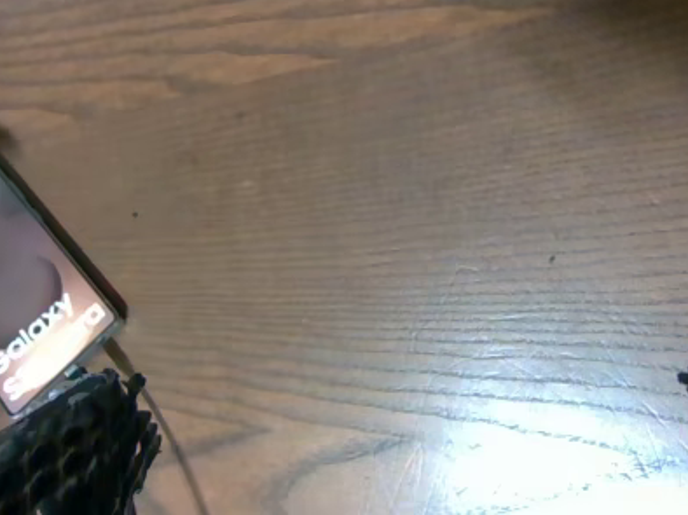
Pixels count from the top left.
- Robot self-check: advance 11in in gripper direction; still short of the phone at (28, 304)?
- No.
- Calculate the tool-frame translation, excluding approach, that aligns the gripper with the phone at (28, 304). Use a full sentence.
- In the gripper's own frame, pointing the fingers straight at the phone at (28, 304) calls for a shift of 8.8in left and 5.1in down.
